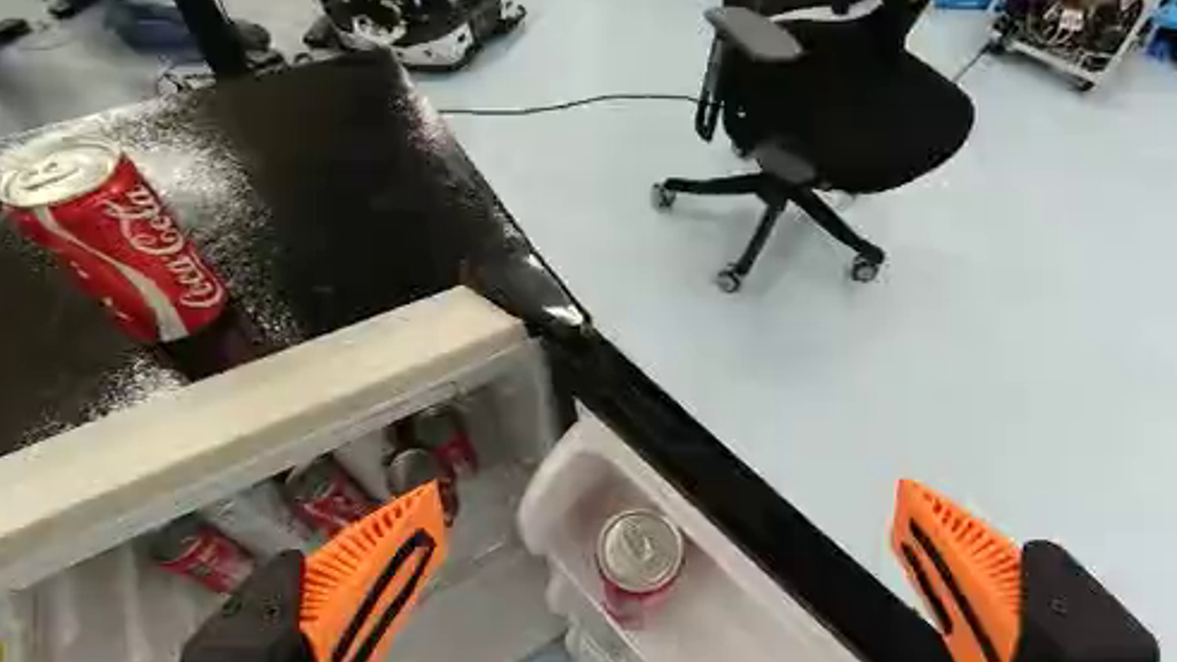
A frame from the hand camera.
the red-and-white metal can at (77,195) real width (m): 0.055
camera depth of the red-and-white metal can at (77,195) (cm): 25.6
